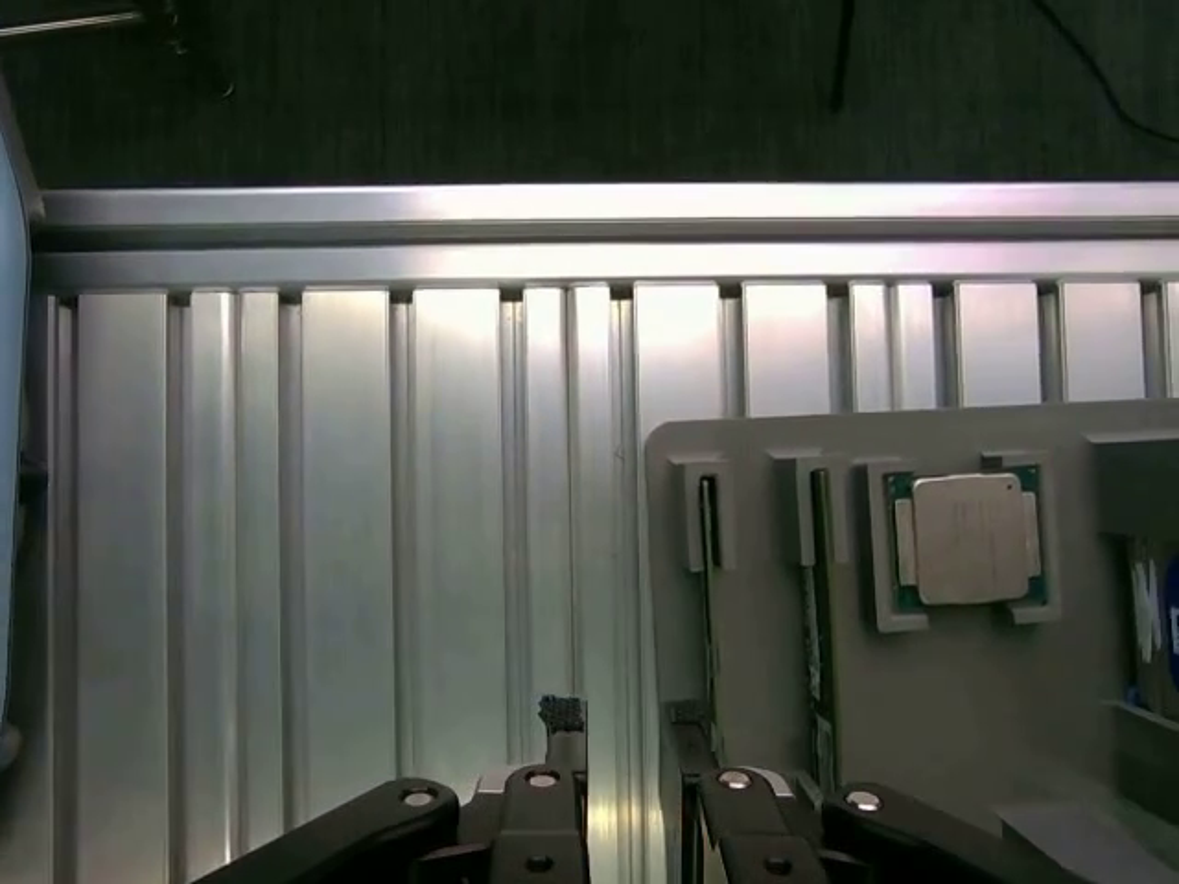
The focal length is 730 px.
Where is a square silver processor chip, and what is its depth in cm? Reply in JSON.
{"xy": [968, 516], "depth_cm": 24.1}
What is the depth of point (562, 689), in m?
0.255
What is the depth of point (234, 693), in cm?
25.2
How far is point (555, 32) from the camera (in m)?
1.131
